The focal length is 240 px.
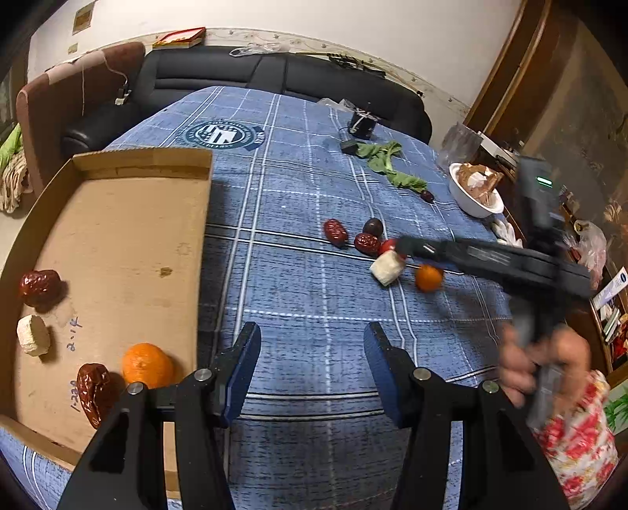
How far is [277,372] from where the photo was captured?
162 mm

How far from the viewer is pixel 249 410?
0.451 feet

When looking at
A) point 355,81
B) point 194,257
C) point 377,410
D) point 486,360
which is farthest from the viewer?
point 355,81

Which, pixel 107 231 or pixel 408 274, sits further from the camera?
pixel 408 274

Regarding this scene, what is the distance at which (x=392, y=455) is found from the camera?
0.440ft

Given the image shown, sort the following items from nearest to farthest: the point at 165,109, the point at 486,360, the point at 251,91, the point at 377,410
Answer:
the point at 377,410 < the point at 486,360 < the point at 165,109 < the point at 251,91

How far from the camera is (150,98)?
0.932m

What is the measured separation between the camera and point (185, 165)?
23.6 centimetres

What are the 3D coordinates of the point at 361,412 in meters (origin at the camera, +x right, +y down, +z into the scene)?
(0.037, 0.113, 0.156)

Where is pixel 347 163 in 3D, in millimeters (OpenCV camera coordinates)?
(59, -171, 380)

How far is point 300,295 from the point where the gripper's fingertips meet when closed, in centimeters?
7.8

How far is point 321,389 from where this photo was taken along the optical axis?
162 millimetres

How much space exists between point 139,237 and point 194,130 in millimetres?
266

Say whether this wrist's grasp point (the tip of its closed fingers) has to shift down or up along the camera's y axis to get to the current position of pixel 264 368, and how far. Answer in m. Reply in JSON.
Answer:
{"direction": "down", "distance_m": 0.041}

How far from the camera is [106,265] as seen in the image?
15.5 centimetres

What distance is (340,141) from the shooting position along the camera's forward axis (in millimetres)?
441

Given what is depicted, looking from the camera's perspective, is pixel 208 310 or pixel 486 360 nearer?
pixel 208 310

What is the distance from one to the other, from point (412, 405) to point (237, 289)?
0.161 m

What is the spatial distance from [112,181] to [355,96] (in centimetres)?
127.5

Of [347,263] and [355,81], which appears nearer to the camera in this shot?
[347,263]

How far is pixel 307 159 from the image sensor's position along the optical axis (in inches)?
13.96

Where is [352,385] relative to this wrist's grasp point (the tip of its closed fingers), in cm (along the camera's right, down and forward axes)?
(3.1, 6.0, 3.8)

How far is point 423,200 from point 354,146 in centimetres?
16.0

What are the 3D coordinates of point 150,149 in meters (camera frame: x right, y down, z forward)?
(-0.187, -0.132, 0.208)

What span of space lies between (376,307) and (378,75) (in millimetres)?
1463

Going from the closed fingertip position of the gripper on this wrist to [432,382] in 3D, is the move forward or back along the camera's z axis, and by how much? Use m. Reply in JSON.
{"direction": "back", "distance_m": 0.061}

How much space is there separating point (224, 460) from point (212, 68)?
1.539 m
